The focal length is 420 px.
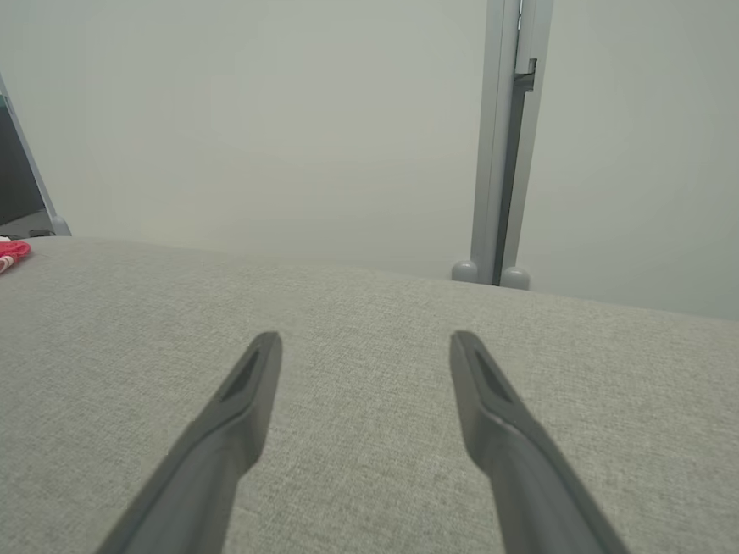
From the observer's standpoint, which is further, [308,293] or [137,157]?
[137,157]

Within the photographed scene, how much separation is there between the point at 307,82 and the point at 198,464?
0.620 meters

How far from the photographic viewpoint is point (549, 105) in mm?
506

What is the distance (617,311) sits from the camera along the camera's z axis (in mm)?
269

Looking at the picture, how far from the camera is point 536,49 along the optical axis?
19.25 inches

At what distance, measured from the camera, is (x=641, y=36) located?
1.458ft

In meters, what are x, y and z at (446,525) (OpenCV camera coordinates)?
(0.025, 0.081, 0.131)

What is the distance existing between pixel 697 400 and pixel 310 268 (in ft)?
0.854

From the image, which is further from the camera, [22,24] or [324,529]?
[22,24]

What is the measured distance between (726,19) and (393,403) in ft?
1.658

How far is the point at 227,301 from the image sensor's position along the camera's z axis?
0.933 ft

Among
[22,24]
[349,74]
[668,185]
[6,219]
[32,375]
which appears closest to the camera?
[32,375]

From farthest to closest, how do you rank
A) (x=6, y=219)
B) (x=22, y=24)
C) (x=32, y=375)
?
(x=6, y=219) → (x=22, y=24) → (x=32, y=375)

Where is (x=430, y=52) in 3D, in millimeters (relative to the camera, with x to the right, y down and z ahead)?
(73, -273, 531)

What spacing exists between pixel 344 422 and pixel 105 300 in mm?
222

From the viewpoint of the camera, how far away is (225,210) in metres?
0.764

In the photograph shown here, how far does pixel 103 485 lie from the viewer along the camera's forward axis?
0.487ft

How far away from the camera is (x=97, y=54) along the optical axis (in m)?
0.717

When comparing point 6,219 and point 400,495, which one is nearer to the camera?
point 400,495

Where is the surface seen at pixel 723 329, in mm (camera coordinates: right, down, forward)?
(207, 31, 244)

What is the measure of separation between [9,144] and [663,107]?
227.2 centimetres

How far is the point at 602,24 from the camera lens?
45.4 cm

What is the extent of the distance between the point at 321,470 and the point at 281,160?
23.33 inches
